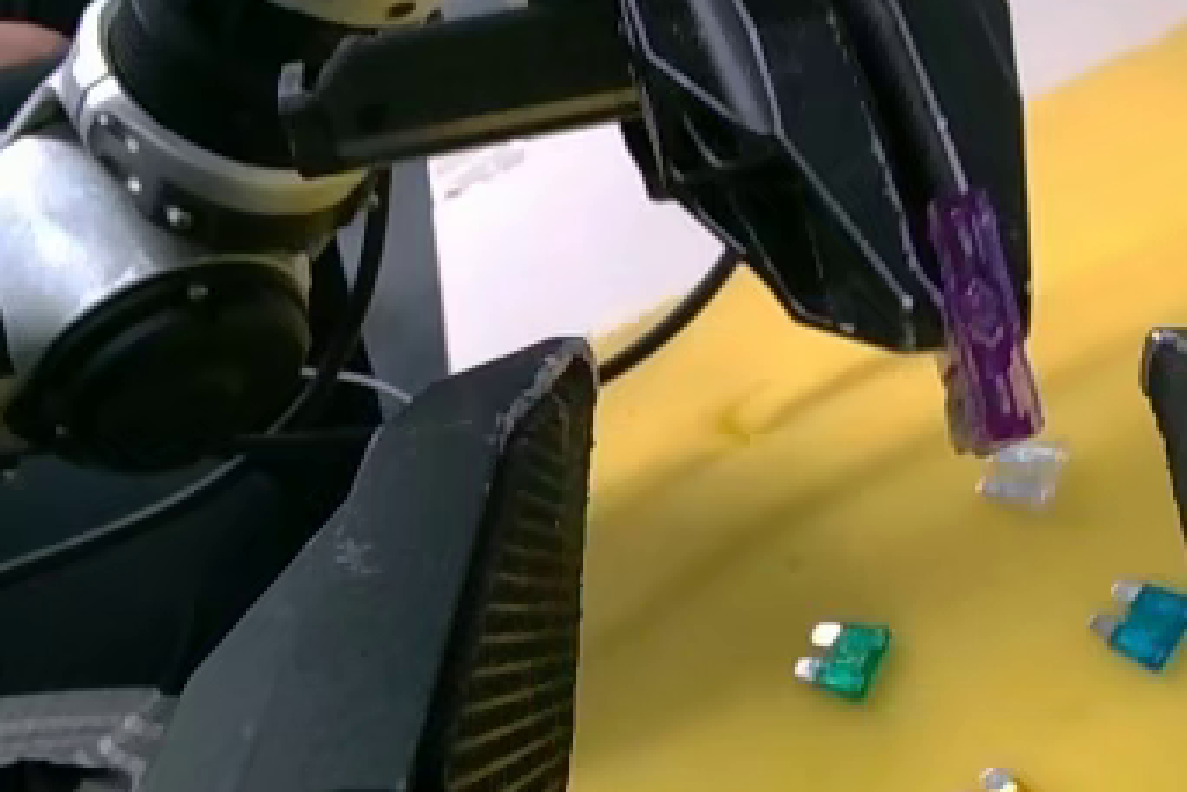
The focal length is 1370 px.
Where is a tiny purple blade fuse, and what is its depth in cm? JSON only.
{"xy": [983, 356], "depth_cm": 10.2}
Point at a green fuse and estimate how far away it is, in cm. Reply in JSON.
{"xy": [845, 651], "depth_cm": 31.6}
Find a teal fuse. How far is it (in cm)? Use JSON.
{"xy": [1147, 630], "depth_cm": 29.0}
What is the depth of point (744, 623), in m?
0.338
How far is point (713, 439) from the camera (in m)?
0.390
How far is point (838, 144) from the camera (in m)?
0.116
